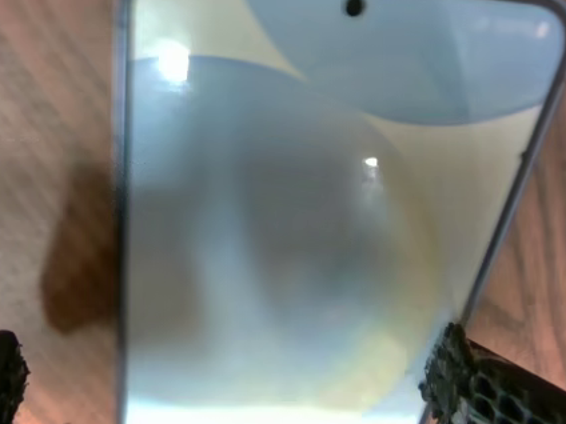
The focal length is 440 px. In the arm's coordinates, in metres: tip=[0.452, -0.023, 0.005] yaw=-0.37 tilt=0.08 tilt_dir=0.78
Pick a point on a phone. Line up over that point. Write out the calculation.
Phone: pixel (338, 92)
Where the gripper would land: (230, 348)
Error right in the picture ≈ 0.018 m
Error up in the picture ≈ 0.058 m
Picture right, in the arm's axes = (cos(yaw), sin(yaw)) = (cos(-0.37), sin(-0.37)) = (0.932, -0.362)
Picture up, in the arm's axes = (-sin(yaw), cos(yaw)) = (0.362, 0.932)
Move = error right × picture right + error up × picture up = 0.018 × (0.932, -0.362) + 0.058 × (0.362, 0.932) = (0.038, 0.048) m
Target = tip + move = (0.452, -0.023) + (0.038, 0.048) = (0.490, 0.025) m
Length of the move = √(0.038² + 0.048²) = 0.061 m
Lined up before moving (within 0.02 m)? 0.061 ≥ 0.02, so no
